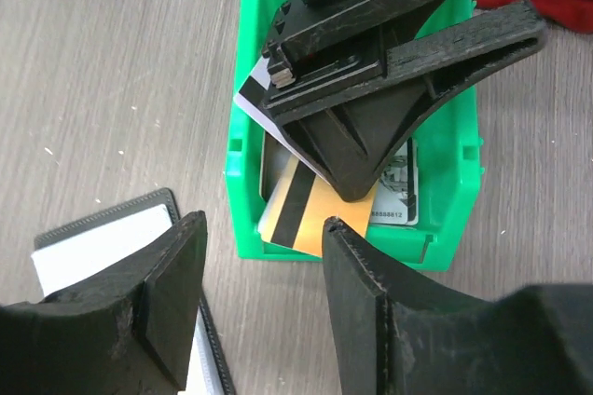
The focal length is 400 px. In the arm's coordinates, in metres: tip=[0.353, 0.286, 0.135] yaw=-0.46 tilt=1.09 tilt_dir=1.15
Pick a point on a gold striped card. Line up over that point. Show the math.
Gold striped card: at (303, 203)
Going straight down, the gripper lands at: (273, 237)
Offset right in the picture ≈ 0.018 m
Offset up in the picture ≈ 0.019 m
Picture right, in the arm's axes = (cos(yaw), sin(yaw)) = (cos(-0.46), sin(-0.46)) = (0.896, -0.444)
Picture up, in the arm's axes = (-sin(yaw), cos(yaw)) = (0.444, 0.896)
Move = offset right * picture right + offset up * picture up = 0.018 * (0.896, -0.444) + 0.019 * (0.444, 0.896) = (0.025, 0.009) m
Target = tip + move = (0.353, 0.286) + (0.025, 0.009) = (0.378, 0.295) m
Distance to move = sqrt(0.025^2 + 0.009^2) = 0.027 m
Lined up already (within 0.02 m)? 0.027 >= 0.02, so no
